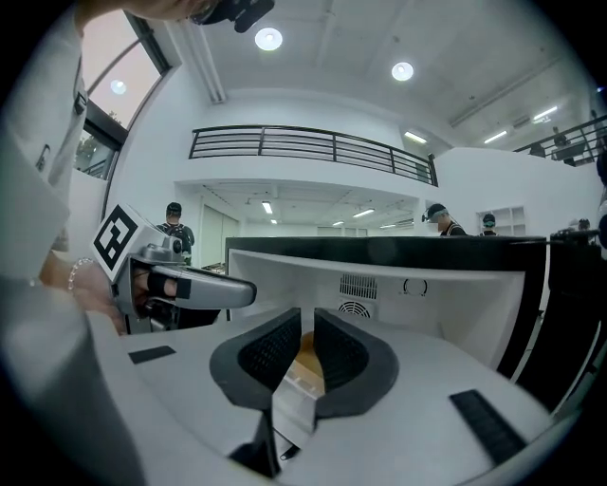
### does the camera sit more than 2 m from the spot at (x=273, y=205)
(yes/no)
Yes.

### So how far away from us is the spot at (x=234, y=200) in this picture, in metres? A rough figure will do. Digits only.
4.0

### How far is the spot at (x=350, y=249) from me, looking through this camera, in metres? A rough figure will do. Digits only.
0.1

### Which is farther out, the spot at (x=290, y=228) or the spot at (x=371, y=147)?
spot at (x=290, y=228)

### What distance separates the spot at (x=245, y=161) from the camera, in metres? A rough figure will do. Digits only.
2.3

